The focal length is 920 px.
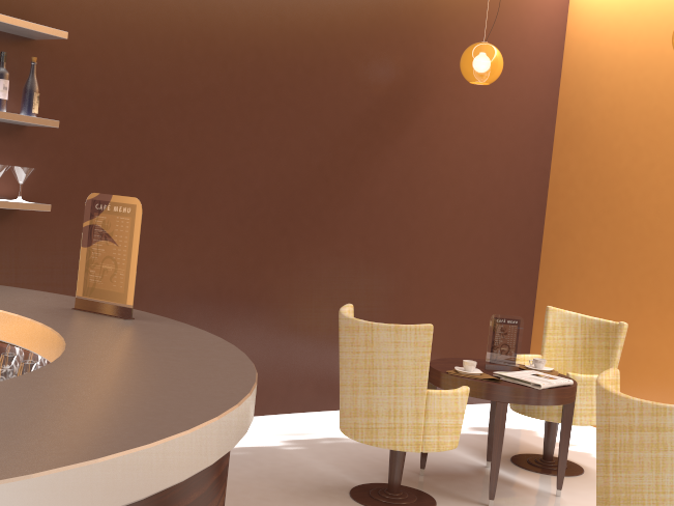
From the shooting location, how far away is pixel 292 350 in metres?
6.31

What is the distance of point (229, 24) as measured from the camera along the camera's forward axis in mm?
5682

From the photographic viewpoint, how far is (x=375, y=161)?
21.5ft

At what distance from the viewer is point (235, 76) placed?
5757mm

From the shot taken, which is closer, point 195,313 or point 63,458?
point 63,458

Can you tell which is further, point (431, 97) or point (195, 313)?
point (431, 97)

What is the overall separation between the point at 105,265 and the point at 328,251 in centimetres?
330

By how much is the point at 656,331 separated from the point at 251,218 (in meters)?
2.98

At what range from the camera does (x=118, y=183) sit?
5245 mm

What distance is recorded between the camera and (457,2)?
684cm

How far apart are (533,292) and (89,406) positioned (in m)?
6.05

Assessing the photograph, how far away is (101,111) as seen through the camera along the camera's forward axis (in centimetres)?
510

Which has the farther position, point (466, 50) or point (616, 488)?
point (466, 50)

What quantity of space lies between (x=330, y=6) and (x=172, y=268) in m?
2.09

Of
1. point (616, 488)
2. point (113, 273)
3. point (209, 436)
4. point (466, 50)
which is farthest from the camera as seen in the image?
point (466, 50)

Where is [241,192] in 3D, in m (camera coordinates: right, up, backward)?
(-0.61, 0.39, -5.89)

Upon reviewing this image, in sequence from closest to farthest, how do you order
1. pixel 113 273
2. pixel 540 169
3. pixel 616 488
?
pixel 113 273, pixel 616 488, pixel 540 169

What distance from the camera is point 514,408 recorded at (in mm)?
5999

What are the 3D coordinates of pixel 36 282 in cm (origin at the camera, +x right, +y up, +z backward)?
(-160, -16, -491)

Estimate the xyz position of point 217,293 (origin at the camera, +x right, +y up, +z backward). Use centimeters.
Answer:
(-76, -26, -586)

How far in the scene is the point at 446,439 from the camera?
4.78m

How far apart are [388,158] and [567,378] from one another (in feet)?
6.89

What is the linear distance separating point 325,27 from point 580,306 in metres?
2.93
